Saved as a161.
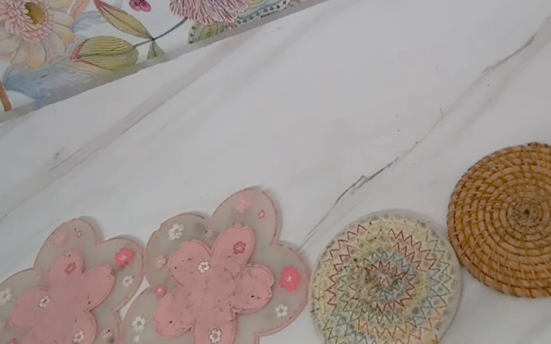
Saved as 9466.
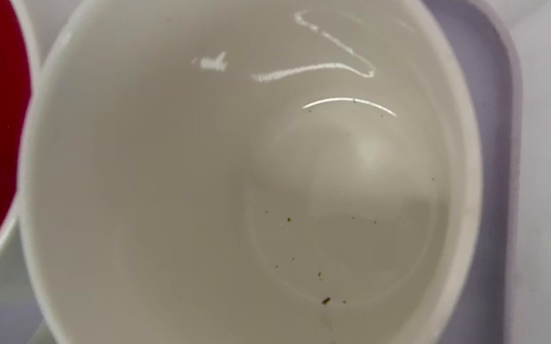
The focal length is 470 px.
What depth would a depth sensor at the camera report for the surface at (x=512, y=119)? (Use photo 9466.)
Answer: 14.5 centimetres, roughly.
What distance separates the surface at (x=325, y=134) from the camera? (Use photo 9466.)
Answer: Roughly 16.4 centimetres from the viewpoint.
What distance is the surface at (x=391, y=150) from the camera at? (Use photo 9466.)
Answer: I'd say 15.6 centimetres.
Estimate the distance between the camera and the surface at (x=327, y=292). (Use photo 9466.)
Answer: I'd say 16.1 centimetres.
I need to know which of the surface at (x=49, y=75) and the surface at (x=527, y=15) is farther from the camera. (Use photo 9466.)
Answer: I think the surface at (x=527, y=15).
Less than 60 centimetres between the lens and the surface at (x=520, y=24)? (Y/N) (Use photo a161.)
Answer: Y
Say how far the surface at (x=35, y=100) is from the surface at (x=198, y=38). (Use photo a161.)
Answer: Estimated: 21.7 centimetres.
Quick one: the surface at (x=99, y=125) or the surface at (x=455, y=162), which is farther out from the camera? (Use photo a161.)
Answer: Looks like the surface at (x=99, y=125).
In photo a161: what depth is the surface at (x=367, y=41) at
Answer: About 44.5 centimetres.
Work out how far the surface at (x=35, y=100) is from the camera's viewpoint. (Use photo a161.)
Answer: Somewhere near 65.2 centimetres.
